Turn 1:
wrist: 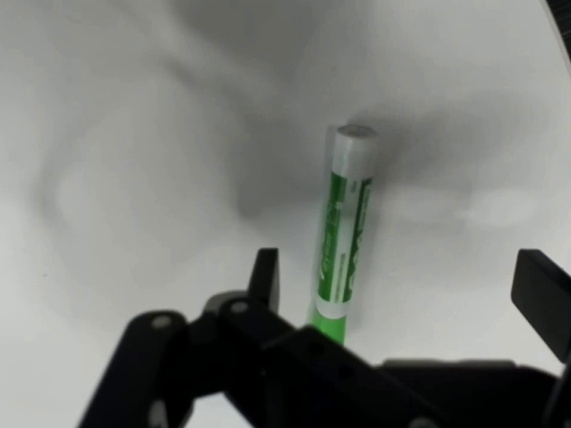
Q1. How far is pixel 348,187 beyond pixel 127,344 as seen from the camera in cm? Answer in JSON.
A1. {"estimate_cm": 7.4}

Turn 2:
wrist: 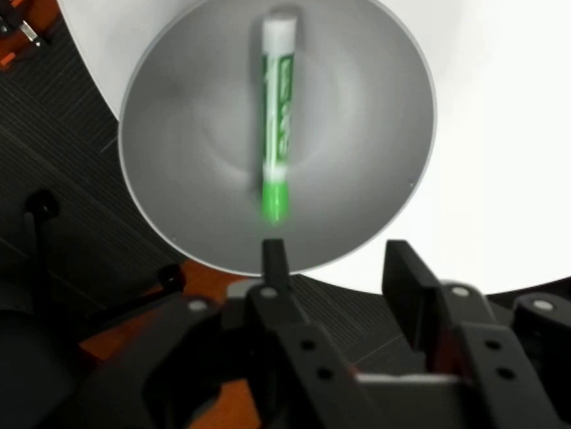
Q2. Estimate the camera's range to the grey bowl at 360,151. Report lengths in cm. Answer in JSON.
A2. {"estimate_cm": 32.8}

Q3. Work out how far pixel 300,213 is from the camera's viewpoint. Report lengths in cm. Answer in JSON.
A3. {"estimate_cm": 33.9}

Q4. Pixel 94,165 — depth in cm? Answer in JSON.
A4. {"estimate_cm": 113.0}

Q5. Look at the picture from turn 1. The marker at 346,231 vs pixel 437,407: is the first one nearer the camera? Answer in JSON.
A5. {"estimate": false}

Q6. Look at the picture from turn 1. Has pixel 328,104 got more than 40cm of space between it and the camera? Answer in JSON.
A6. {"estimate": false}

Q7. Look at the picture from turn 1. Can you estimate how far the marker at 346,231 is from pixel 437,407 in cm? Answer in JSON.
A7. {"estimate_cm": 10.5}

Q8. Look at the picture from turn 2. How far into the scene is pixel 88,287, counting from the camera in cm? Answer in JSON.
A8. {"estimate_cm": 131.7}

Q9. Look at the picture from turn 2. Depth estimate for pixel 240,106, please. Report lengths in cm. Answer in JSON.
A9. {"estimate_cm": 31.4}

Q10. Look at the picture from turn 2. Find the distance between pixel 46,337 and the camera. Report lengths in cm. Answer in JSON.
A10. {"estimate_cm": 80.8}

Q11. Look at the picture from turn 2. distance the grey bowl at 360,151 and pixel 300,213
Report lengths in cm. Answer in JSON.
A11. {"estimate_cm": 5.9}

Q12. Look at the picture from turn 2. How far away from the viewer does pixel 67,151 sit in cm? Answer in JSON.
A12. {"estimate_cm": 109.9}

